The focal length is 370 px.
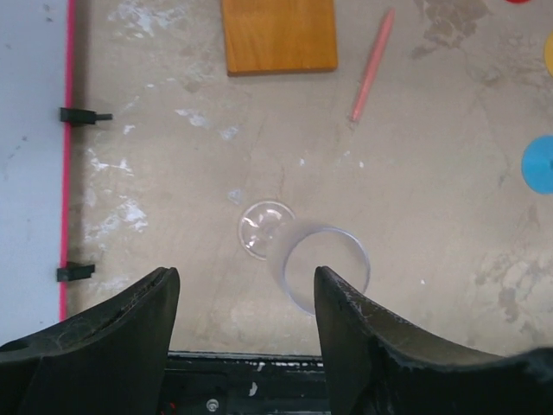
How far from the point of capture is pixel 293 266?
16.90 inches

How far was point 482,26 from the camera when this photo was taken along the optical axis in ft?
1.497

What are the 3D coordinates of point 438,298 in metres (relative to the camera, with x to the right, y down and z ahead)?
(0.202, 0.114, 0.466)

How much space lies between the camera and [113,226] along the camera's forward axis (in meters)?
0.390

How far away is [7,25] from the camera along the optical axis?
298mm

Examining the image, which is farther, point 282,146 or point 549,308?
point 549,308

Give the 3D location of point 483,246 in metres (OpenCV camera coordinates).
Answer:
(0.261, 0.050, 0.473)

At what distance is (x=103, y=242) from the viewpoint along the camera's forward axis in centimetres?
38.9

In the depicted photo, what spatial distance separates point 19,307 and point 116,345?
313 millimetres

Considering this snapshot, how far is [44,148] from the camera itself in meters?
0.330

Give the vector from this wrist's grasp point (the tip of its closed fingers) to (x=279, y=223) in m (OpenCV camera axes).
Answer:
(0.016, -0.008, 0.276)

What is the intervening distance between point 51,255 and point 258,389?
0.876 ft

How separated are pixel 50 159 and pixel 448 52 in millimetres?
453

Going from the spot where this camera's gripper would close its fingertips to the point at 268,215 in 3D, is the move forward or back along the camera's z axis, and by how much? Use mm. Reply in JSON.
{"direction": "forward", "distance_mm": 273}

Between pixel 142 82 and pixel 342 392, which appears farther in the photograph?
pixel 142 82

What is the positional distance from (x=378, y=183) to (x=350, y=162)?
43mm

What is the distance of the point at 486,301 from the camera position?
0.479 metres

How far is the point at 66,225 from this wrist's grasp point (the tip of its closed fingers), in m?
0.280

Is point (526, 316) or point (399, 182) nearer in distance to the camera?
point (399, 182)

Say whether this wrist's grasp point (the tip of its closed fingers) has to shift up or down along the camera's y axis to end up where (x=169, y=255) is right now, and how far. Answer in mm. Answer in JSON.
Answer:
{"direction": "down", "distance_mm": 26}

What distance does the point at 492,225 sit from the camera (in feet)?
1.556

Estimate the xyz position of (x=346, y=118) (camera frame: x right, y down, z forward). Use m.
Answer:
(0.080, -0.102, 0.430)

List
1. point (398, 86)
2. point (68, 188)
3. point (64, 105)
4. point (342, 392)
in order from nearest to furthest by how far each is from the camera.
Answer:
1. point (342, 392)
2. point (64, 105)
3. point (68, 188)
4. point (398, 86)

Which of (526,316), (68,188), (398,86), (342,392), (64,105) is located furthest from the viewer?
(526,316)

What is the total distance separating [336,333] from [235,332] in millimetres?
342

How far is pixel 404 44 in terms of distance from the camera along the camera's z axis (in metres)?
0.439

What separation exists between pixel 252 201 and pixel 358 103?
0.164 meters
